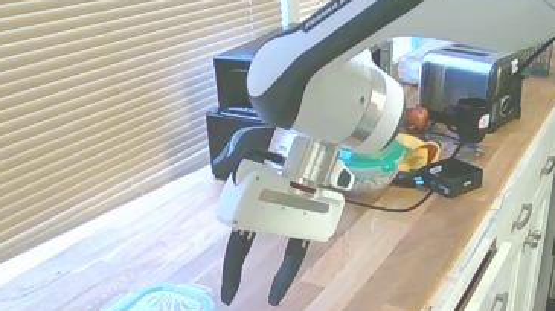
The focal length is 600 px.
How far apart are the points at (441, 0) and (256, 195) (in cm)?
31.5
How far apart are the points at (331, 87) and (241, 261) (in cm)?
24.6
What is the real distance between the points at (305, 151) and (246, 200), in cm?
9.5
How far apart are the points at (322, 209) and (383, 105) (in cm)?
20.8
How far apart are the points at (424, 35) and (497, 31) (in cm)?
6.0
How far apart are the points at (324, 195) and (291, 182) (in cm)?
6.2
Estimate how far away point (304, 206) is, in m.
0.778
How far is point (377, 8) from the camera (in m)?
0.507
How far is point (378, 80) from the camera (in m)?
0.647
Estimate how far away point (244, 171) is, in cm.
69.6
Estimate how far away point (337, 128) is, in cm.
63.8
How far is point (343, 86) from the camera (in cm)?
61.9
